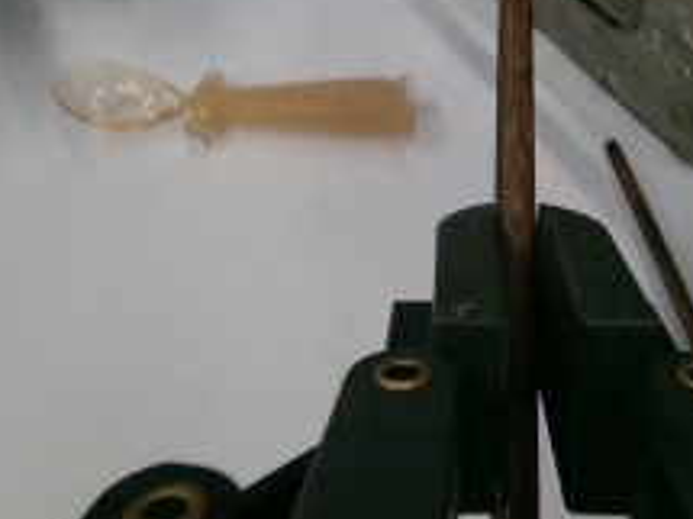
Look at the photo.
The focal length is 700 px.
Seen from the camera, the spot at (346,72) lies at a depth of 25.4 cm.
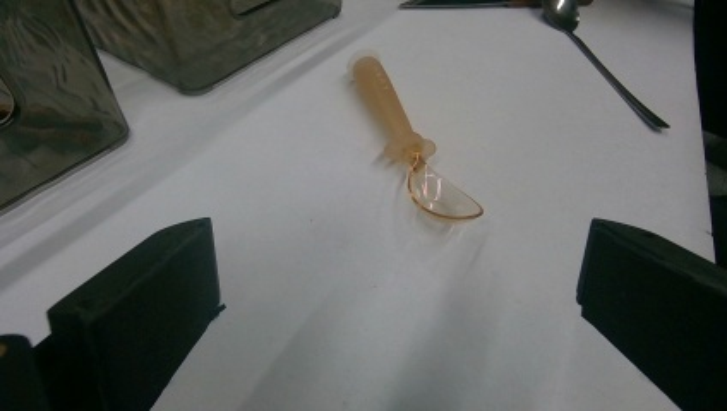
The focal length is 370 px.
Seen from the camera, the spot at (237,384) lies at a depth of 11.6 cm.
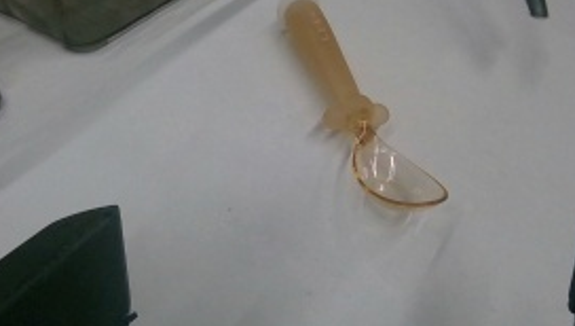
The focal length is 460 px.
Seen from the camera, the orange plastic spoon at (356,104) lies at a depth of 18.6 cm.
